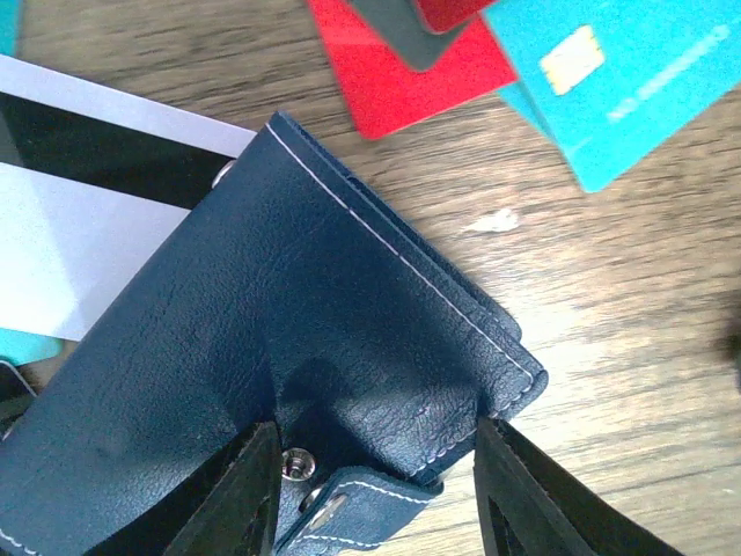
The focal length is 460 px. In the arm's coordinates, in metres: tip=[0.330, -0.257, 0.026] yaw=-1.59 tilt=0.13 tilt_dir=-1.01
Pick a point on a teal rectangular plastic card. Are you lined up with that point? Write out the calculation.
Teal rectangular plastic card: pixel (616, 74)
Where the gripper would land: (377, 444)
Error right in the image ≈ 0.051 m
Error up in the image ≈ 0.072 m
Image right, in the arm's axes = (cos(yaw), sin(yaw)) = (cos(-1.59), sin(-1.59)) = (-0.019, -1.000)
Image up, in the arm's axes = (-sin(yaw), cos(yaw)) = (1.000, -0.019)
Move = error right × image right + error up × image up = 0.051 × (-0.019, -1.000) + 0.072 × (1.000, -0.019) = (0.071, -0.052) m
Goal = tip + move = (0.330, -0.257) + (0.071, -0.052) = (0.401, -0.309) m
Distance to move = √(0.071² + (-0.052)²) = 0.088 m
Lined up (within 0.02 m)? 0.088 ≥ 0.02, so no
